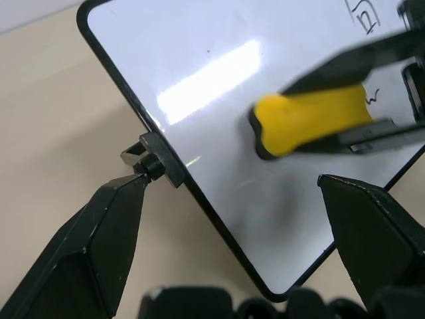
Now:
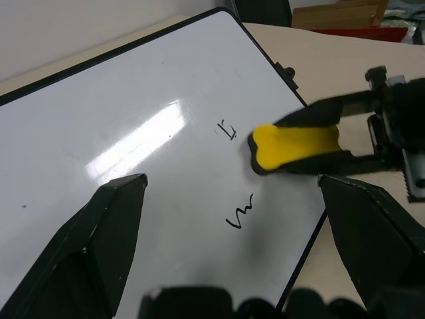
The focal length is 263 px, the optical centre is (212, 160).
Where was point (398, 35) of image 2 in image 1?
out of view
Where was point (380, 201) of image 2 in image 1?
on the gripper
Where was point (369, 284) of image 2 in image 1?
on the gripper
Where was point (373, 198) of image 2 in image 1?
on the gripper
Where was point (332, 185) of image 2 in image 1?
on the gripper
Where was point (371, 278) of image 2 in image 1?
on the gripper
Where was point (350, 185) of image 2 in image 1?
on the gripper
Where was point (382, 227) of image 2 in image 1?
on the gripper
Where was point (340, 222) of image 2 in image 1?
on the gripper
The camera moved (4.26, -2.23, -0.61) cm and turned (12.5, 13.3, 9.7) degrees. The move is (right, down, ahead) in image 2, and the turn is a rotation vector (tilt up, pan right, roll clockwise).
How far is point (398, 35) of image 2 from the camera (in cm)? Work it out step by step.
In image 1: out of view, so can't triangulate
Depth ≈ 88.5 cm
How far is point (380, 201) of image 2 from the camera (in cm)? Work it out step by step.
In image 1: it moves with the camera, so can't triangulate
Depth ≈ 7.2 cm
